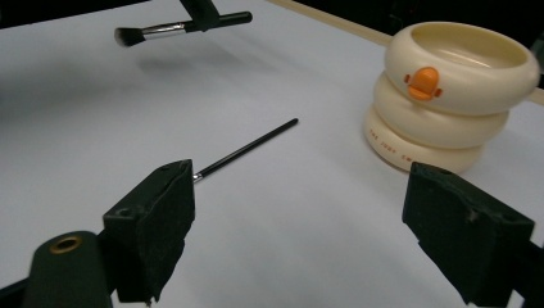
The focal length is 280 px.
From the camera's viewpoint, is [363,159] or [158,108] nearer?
[363,159]

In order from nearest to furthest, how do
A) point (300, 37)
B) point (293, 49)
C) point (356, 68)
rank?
point (356, 68) < point (293, 49) < point (300, 37)

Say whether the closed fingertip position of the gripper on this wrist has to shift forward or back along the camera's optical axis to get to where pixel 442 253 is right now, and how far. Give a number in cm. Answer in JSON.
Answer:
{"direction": "back", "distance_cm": 3.3}

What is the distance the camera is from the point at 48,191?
0.727ft

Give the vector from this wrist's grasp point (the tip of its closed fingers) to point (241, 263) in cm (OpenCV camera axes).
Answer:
(-2.8, 6.4, 7.1)

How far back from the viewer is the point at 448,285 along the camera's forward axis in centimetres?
17.5

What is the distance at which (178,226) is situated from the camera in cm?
8.3

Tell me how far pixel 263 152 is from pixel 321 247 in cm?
10.1

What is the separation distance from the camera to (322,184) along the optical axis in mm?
231

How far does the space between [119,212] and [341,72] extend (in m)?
0.341

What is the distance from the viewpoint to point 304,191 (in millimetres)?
225

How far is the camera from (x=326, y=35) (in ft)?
1.436

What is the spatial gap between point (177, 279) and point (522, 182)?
28.6cm

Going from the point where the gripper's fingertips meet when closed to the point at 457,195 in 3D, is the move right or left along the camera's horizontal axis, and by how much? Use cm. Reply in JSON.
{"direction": "right", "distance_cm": 4.1}

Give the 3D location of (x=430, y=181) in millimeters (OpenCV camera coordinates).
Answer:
(48, 8, 83)

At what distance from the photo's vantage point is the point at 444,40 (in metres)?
0.237

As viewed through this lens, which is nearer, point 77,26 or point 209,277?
point 209,277

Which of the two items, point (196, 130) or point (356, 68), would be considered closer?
point (196, 130)

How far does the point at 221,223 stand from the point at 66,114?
218mm

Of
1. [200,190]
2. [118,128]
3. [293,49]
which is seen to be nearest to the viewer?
[200,190]

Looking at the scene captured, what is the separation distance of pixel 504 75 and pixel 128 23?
502 mm

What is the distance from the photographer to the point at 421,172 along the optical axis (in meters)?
0.088

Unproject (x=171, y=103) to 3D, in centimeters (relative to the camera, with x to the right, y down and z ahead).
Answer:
(-10.9, -5.7, 30.5)

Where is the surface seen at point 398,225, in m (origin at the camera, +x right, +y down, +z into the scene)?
(0.094, 0.052, 0.205)

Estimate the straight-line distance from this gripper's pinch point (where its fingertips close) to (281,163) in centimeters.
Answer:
13.4

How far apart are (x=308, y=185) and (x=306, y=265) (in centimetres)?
6.7

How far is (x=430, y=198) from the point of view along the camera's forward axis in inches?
3.29
